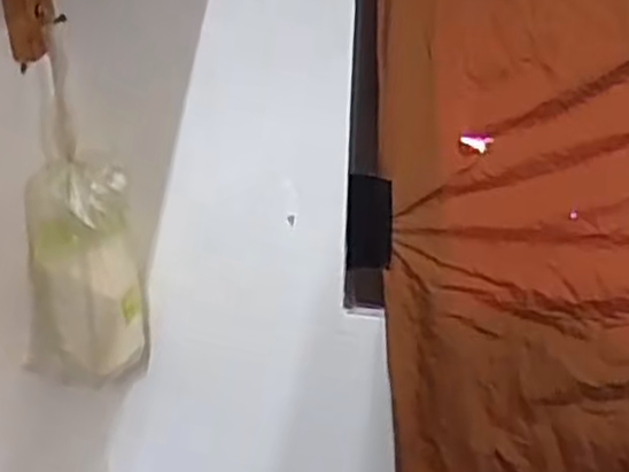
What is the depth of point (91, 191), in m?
0.80
